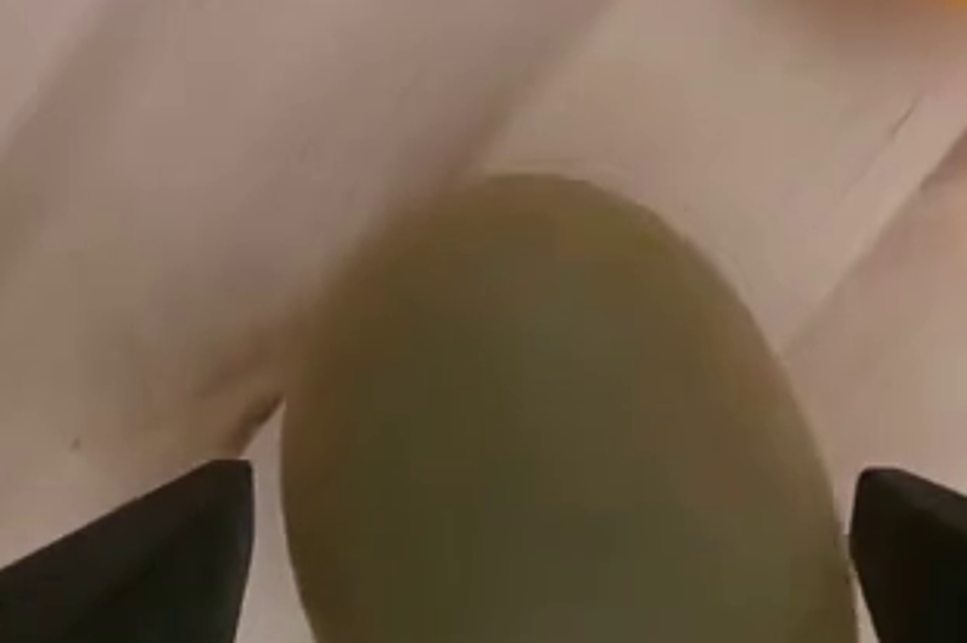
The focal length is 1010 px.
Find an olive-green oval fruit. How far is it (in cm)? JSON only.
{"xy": [564, 514], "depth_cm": 9.0}
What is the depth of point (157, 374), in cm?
12.5
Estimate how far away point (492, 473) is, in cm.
9.0
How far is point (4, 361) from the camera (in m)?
0.125
